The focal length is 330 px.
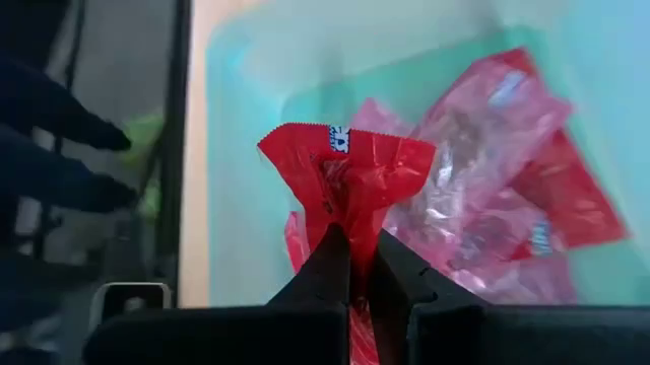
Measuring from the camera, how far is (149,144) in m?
0.259

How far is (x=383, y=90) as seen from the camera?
0.211m

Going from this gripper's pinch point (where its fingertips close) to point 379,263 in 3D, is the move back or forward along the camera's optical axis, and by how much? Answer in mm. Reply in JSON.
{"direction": "back", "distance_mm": 30}

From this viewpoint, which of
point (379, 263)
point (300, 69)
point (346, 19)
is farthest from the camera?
point (300, 69)

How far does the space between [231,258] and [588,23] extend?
23.3cm

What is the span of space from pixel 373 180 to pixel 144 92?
0.274 m

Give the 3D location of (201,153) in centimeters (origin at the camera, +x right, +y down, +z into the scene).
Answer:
(-9.7, -2.2, 24.5)

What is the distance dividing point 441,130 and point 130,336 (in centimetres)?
16.4

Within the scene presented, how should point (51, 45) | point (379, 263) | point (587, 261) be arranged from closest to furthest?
1. point (379, 263)
2. point (587, 261)
3. point (51, 45)

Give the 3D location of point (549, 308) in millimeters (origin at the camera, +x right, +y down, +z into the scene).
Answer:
(24, 14, 36)

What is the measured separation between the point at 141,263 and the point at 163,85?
154mm

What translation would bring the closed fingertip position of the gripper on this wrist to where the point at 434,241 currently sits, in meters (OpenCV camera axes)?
(0.038, 0.009, 0.046)

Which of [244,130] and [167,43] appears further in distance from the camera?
[167,43]

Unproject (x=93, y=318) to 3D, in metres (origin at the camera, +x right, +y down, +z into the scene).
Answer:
(-0.122, 0.070, 0.167)

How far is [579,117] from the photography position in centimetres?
17.1

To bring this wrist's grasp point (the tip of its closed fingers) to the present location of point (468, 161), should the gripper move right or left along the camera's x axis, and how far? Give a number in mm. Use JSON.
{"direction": "right", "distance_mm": 58}

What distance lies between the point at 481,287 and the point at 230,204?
0.131 m

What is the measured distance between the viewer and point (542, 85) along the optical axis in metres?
0.166

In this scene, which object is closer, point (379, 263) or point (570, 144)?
point (379, 263)

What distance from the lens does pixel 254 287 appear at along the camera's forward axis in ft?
0.607

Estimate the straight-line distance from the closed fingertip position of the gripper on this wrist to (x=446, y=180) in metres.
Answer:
0.073

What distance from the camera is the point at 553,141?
16.0 centimetres

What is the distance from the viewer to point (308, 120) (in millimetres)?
222

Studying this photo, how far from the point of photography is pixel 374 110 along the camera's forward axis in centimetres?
19.9

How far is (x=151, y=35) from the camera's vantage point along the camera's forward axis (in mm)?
304

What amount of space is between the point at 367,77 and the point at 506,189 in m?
0.111

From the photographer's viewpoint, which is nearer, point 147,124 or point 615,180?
point 615,180
